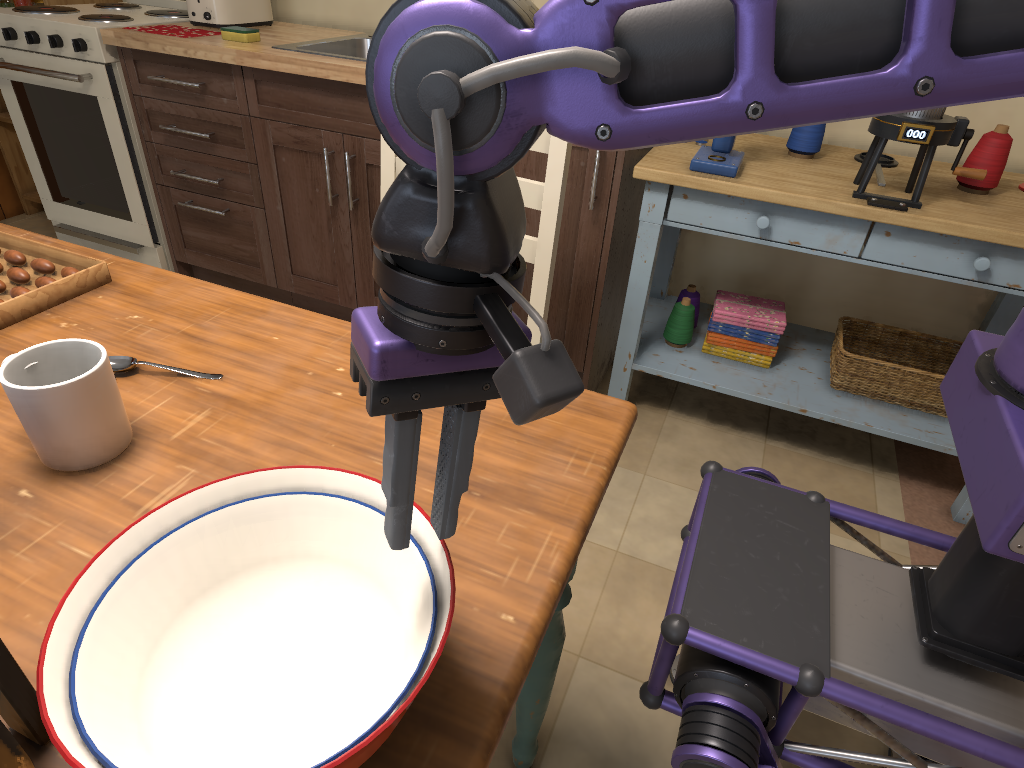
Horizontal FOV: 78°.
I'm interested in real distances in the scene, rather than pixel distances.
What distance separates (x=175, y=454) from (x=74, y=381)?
0.110 meters

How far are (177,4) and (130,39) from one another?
27.39 inches

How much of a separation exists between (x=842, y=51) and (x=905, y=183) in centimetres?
163.7

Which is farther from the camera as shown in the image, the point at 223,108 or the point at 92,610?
the point at 223,108

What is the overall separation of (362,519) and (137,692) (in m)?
0.163

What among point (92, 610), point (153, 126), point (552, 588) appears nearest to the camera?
point (92, 610)

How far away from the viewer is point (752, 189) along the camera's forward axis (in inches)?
56.95

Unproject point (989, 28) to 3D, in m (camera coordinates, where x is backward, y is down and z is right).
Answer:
(-0.196, -0.110, 0.148)

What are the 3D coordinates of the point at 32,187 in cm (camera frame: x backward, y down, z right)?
(-297.8, -92.6, -225.9)

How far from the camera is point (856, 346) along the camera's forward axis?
6.288ft

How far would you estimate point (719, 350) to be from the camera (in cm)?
188.9

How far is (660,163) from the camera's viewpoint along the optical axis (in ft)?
5.099

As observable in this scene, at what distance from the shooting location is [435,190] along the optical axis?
24.4 centimetres

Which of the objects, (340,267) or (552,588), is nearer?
(552,588)

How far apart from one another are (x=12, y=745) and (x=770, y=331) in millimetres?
1817

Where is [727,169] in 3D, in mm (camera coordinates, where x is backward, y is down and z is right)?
(-1478, -501, 504)

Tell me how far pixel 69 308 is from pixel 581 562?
1.139 metres

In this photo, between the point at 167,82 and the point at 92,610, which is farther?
the point at 167,82

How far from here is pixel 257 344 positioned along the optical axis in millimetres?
766

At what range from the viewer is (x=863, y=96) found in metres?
0.203

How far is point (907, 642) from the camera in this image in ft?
2.534

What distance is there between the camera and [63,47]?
6.582ft

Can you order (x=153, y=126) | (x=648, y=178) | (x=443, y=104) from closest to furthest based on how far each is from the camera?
(x=443, y=104)
(x=648, y=178)
(x=153, y=126)
